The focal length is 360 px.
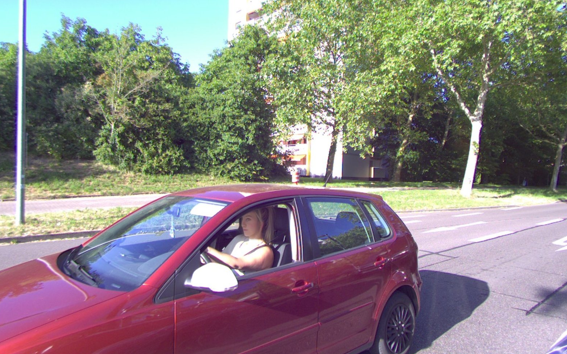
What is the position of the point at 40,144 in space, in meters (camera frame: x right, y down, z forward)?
(-12.26, -1.56, 17.49)

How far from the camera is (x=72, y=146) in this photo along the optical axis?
60.7 ft

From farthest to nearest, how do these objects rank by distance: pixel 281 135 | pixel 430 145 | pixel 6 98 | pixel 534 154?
1. pixel 534 154
2. pixel 430 145
3. pixel 281 135
4. pixel 6 98

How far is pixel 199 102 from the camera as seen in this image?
22.6m

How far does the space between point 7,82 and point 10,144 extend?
304 cm

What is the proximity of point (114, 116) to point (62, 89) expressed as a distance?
178 inches

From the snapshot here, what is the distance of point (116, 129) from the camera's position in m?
18.9

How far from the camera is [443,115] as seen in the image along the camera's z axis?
134ft

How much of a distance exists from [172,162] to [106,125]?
390cm

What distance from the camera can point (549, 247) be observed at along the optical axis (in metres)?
8.51

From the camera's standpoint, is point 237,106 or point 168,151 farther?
point 237,106

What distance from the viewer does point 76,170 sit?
56.7 feet

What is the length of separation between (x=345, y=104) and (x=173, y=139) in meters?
10.5

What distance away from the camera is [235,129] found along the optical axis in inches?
891

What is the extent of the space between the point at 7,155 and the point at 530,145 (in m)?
55.0

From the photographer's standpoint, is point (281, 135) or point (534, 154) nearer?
point (281, 135)

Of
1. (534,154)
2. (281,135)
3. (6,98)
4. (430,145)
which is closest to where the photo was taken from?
(6,98)

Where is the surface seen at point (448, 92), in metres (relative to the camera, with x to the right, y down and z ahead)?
(12.56, -6.28, 28.30)

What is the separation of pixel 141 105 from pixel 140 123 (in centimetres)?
100

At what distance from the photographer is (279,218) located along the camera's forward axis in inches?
158

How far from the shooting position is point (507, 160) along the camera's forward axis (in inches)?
2066

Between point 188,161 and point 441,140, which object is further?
point 441,140

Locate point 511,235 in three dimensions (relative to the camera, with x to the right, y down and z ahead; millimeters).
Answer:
(6323, 1555, 10359)
